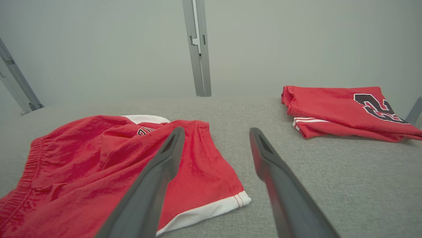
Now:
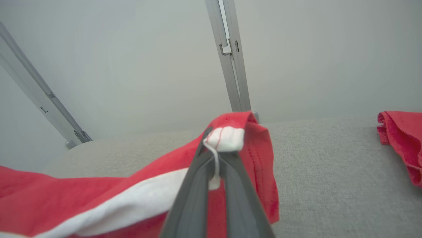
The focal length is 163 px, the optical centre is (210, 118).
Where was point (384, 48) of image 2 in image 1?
[304, 58]
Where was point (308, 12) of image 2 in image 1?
[256, 23]
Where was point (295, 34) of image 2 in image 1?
[246, 38]
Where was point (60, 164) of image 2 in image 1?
[31, 117]
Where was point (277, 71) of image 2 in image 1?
[232, 65]
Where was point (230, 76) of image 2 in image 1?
[196, 64]
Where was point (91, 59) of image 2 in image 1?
[65, 30]
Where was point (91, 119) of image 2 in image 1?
[52, 91]
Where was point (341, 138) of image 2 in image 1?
[260, 100]
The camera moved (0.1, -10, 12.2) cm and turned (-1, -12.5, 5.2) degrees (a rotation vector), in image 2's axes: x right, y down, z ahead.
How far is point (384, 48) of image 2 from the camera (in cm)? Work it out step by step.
Match in image 1: (304, 58)
Lens distortion: too large to triangulate
Estimated depth ≈ 43.0 cm
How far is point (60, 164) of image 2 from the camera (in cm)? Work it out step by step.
Match in image 1: (31, 117)
Lens distortion: too large to triangulate
Estimated depth ≈ 44.5 cm
